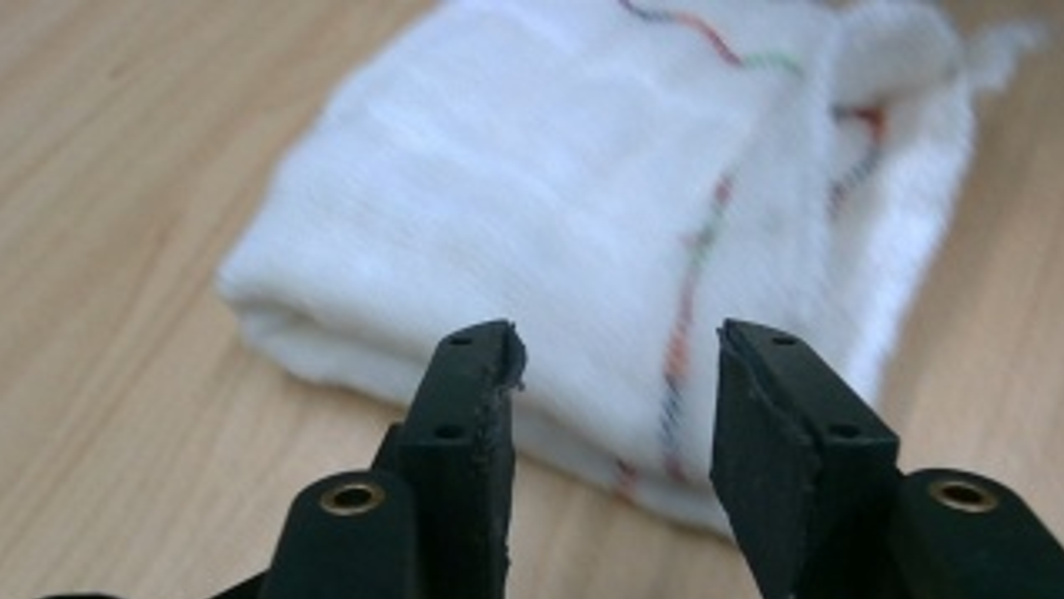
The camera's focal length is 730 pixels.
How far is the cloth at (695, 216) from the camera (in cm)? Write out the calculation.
Actual span ~ 12.5 cm
Opposite edges: (348, 84), (907, 297)
Apparent span = sqrt((907 - 348)**2 + (297 - 84)**2) = 598 px
Distance = focal length * actual span / apparent span = 730 * 12.5 / 598 = 15.3 cm
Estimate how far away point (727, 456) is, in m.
0.103
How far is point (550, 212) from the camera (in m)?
0.148
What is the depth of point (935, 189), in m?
0.148
